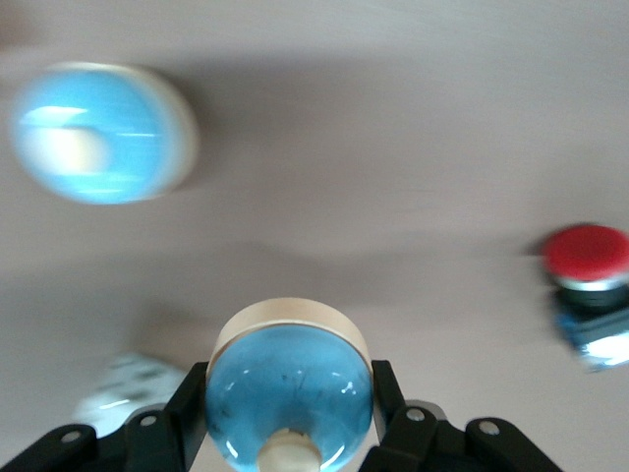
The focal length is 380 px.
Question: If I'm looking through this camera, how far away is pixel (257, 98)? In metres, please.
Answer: 0.176 metres

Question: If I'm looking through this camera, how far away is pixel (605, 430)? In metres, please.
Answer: 0.267 metres

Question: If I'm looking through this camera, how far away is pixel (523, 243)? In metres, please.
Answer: 0.204 metres

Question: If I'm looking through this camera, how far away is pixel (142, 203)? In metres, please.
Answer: 0.201 metres

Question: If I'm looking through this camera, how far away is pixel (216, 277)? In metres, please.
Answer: 0.220 metres

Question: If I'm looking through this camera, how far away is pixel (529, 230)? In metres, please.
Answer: 0.201 metres

